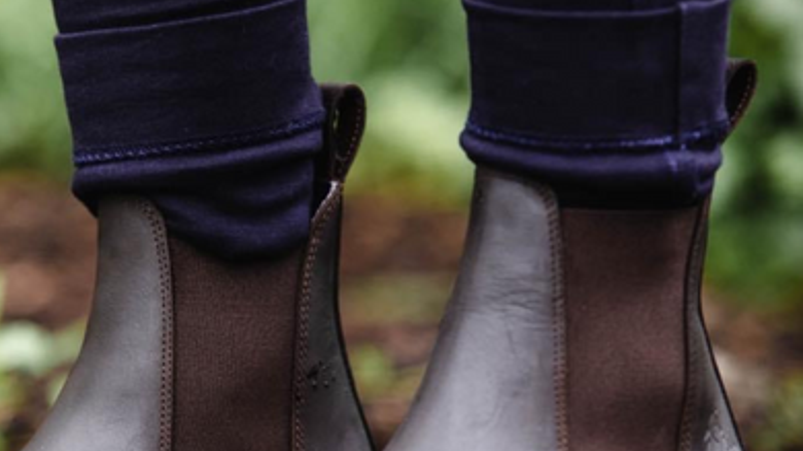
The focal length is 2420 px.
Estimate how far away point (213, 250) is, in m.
1.140
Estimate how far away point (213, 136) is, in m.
1.122
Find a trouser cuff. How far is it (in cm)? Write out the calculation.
Pixel: (190, 85)
Edge pixels: (68, 101), (309, 68)
Size in the image = √((309 − 68)² + (101 − 68)²) = 243 px
Actual size ≈ 11.3 cm
Depth = focal length × actual size / size in the image = 2420 × 11.3 / 243 = 112.5 cm
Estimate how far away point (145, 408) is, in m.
1.143
